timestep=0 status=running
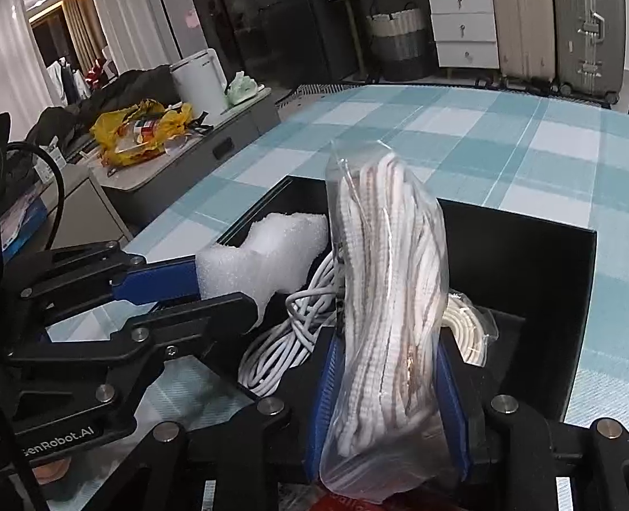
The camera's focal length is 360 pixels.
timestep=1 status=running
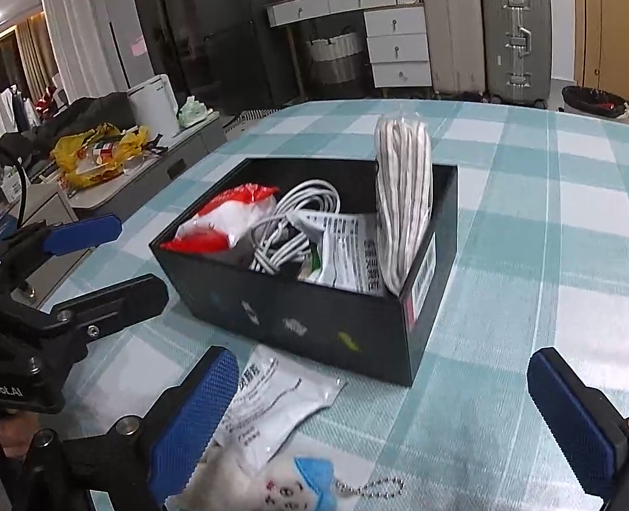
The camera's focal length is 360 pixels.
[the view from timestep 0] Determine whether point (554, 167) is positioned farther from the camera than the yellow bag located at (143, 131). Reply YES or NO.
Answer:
NO
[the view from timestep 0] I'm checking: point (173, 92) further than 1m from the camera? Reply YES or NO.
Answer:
YES
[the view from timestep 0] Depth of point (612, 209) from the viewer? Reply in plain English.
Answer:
Point (612, 209) sits about 0.203m away.
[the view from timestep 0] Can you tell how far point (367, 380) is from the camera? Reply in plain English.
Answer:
The depth is 0.107m.
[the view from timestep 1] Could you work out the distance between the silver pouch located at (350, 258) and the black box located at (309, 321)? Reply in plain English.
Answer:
They're about 0.052m apart.
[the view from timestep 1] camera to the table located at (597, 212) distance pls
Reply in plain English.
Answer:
About 0.239m.
